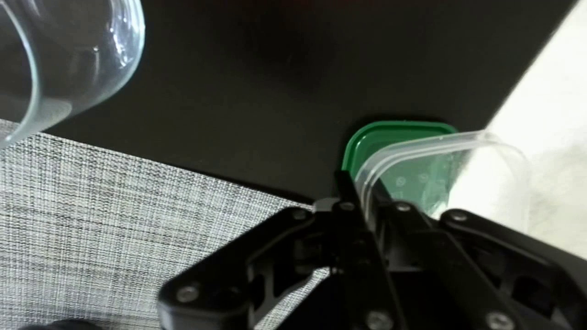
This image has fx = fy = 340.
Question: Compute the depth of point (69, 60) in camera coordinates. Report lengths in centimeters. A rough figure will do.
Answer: 19

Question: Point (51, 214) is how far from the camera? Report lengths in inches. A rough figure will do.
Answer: 10

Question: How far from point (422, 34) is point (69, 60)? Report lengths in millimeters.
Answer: 211

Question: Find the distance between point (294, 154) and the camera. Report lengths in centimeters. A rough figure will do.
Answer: 25

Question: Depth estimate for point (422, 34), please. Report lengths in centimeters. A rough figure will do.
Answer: 22

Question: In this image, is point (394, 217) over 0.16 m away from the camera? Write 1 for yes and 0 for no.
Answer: 0

